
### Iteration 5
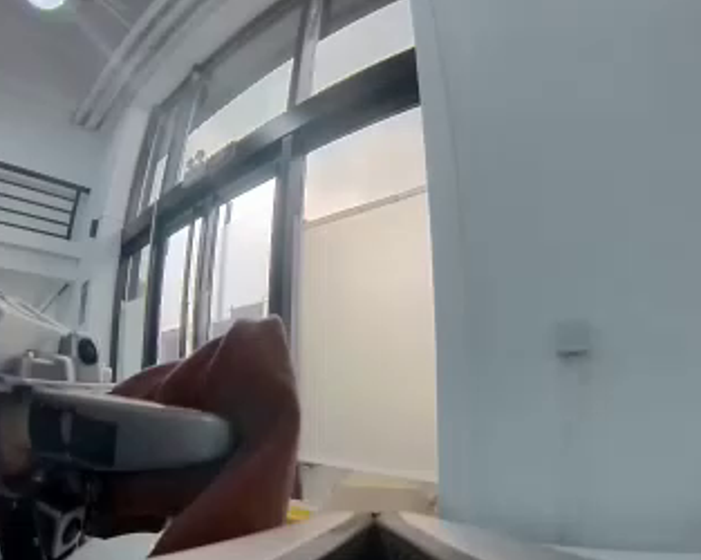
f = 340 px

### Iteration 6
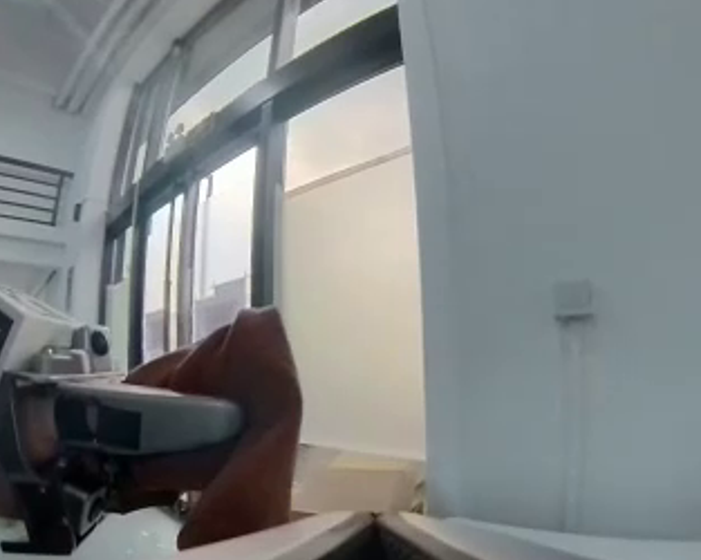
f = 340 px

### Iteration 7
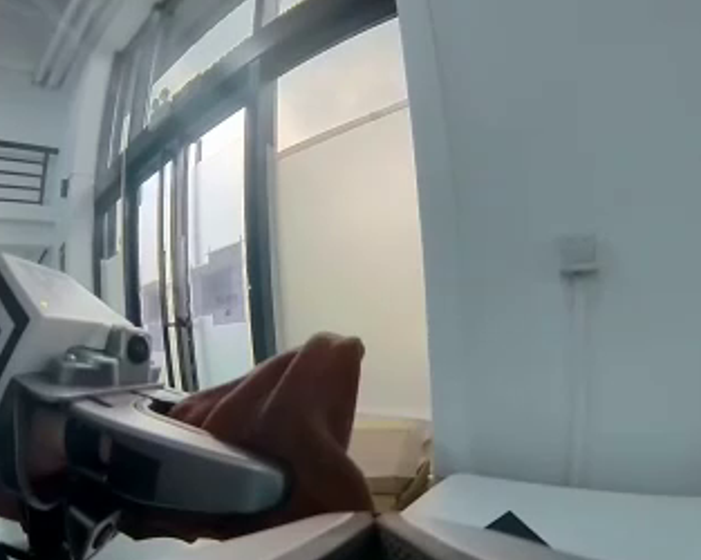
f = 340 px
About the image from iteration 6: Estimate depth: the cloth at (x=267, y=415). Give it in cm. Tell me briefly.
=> Roughly 16 cm from the viewpoint.
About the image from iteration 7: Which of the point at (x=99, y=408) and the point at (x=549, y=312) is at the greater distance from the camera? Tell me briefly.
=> The point at (x=549, y=312) is the more distant one.
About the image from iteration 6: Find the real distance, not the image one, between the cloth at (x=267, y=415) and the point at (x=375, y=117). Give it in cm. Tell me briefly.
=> Roughly 152 cm.
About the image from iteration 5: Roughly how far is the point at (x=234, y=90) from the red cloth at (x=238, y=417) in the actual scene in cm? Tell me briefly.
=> About 326 cm, straight-line.
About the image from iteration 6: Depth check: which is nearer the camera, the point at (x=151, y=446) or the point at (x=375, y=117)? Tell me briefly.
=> The point at (x=151, y=446).
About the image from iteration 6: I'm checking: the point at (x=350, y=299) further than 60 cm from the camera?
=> Yes
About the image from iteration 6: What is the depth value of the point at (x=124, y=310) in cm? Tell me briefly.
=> Estimated at 252 cm.
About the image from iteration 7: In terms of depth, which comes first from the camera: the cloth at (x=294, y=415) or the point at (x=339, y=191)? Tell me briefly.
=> That's the cloth at (x=294, y=415).
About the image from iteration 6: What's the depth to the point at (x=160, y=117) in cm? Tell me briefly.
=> Estimated at 282 cm.
